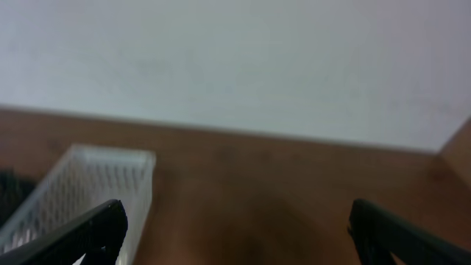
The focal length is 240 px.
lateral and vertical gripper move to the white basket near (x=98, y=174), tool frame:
21.0 centimeters to the left; 14.2 centimeters down
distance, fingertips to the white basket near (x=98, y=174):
34.6 centimeters
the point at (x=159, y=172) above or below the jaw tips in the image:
above
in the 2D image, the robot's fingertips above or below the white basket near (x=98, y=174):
below
